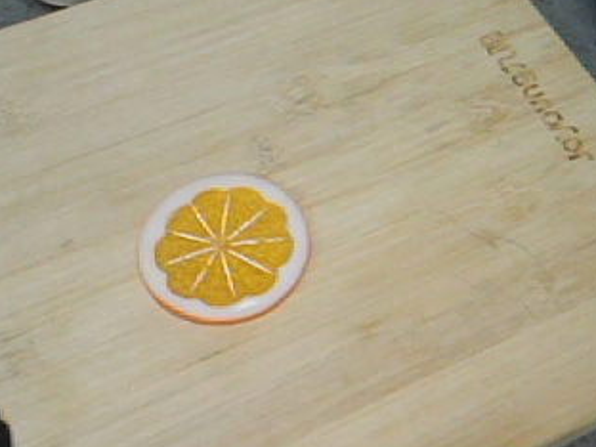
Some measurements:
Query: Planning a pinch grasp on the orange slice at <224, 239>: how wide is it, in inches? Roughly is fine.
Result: 2
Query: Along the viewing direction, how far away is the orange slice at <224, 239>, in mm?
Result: 317
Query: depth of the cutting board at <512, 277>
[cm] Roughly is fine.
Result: 32
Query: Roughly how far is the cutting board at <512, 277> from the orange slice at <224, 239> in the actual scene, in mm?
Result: 98
